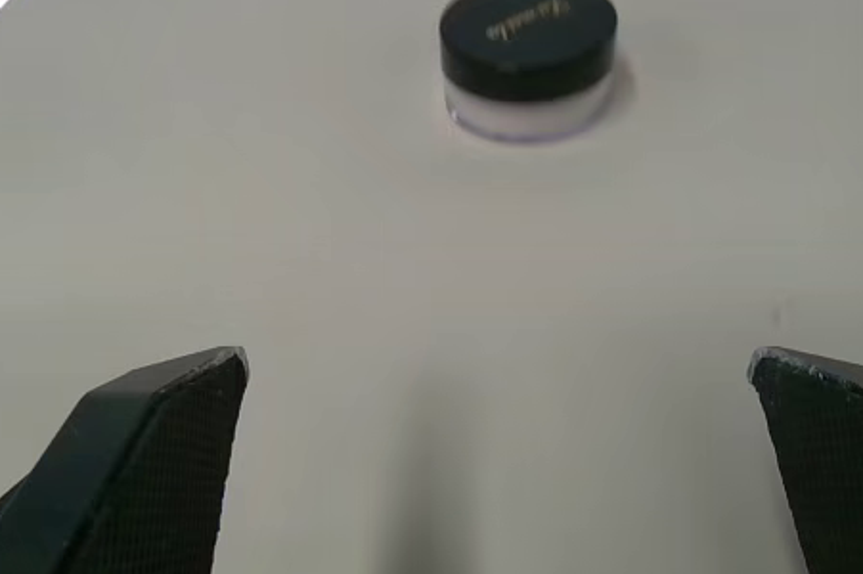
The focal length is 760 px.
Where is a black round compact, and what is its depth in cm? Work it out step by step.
Pixel: (527, 43)
Endpoints: (442, 59), (613, 59)
Span in the image = 613 - 442 = 171 px
Real span ~ 4.9 cm
Depth = focal length * real span / span in the image = 760 * 4.9 / 171 = 21.8 cm
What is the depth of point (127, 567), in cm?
6.5
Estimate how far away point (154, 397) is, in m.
0.074
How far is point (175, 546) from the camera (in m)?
0.075
